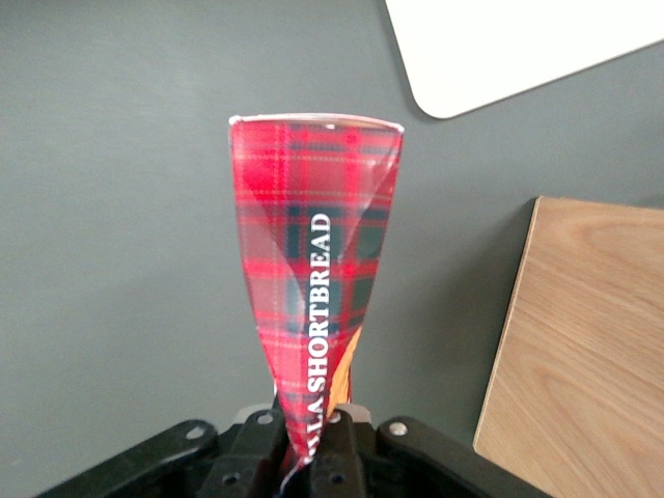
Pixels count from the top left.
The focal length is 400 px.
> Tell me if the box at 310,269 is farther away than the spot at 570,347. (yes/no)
No
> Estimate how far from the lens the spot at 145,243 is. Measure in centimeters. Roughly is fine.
The depth of the spot at 145,243 is 47 cm.
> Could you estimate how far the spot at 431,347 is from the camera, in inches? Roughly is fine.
Relative to the camera, the spot at 431,347 sits at a depth of 21 in.
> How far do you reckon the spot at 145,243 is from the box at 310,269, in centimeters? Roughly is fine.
The straight-line distance between the spot at 145,243 and the box at 310,269 is 43 cm.
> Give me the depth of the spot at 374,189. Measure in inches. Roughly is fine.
The spot at 374,189 sits 4 in from the camera.
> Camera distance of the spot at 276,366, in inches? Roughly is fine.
The range from the camera to the spot at 276,366 is 4 in.
